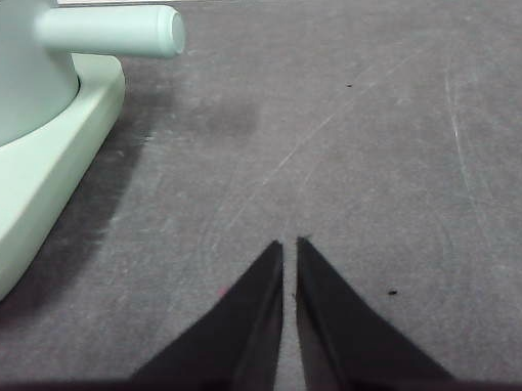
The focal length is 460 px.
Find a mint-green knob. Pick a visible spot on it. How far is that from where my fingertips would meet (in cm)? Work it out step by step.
Where the fingertips would meet: pixel (291, 255), depth ≈ 12.3 cm
Mint-green knob: pixel (148, 31), depth ≈ 26.2 cm
Ahead = object depth − fingertip depth = 26.2 − 12.3 = 13.9 cm
Right of the fingertips ≈ -8.0 cm
Down from the fingertips ≈ -9.4 cm
Total distance = √(ahead² + right² + down²) = √(13.9² + (-8.0)² + (-9.4)²) = 18.6 cm
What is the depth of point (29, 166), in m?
0.257
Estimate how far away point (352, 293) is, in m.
0.092
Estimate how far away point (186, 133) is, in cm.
38.3
